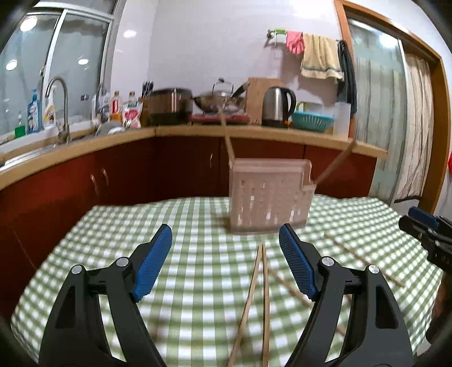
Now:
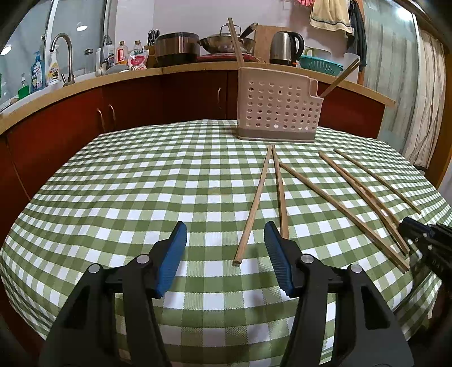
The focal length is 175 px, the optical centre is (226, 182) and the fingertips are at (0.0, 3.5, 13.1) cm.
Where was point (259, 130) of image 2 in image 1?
[250, 227]
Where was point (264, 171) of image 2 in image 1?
[253, 282]
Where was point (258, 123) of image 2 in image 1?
[249, 219]
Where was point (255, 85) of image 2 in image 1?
[246, 184]
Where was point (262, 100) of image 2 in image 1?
[254, 198]
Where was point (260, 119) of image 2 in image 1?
[251, 215]
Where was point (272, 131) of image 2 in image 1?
[263, 226]
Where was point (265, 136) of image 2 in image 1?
[256, 230]
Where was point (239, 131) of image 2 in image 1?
[231, 225]
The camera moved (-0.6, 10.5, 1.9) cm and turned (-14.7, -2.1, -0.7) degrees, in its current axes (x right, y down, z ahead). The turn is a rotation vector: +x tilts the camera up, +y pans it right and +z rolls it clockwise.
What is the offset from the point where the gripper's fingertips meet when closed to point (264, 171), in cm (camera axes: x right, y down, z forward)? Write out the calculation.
Match in image 1: (253, 282)
Lens distortion: too large to triangulate
Depth ≈ 24.3 cm
Right of the camera = (x - centre x) * depth / focal length = (264 - 226) * 24.3 / 175 = 5.3 cm
Down from the camera = (y - centre y) * depth / focal length = (171 - 182) * 24.3 / 175 = -1.5 cm
Offset = (right, down, depth) - fingertips = (5.3, -1.5, 24.3) - (0.0, 3.5, 13.1) = (5.3, -5.0, 11.2) cm
Between the fingers? no
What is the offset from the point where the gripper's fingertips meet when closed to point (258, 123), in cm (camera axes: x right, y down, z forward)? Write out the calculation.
Match in image 1: (249, 219)
Lens distortion: too large to triangulate
Depth ≈ 32.8 cm
Right of the camera ≈ 6.3 cm
Down from the camera ≈ -11.7 cm
Offset = (right, down, depth) - fingertips = (6.3, -11.7, 32.8) - (0.0, 3.5, 13.1) = (6.3, -15.2, 19.7) cm
Between the fingers? no
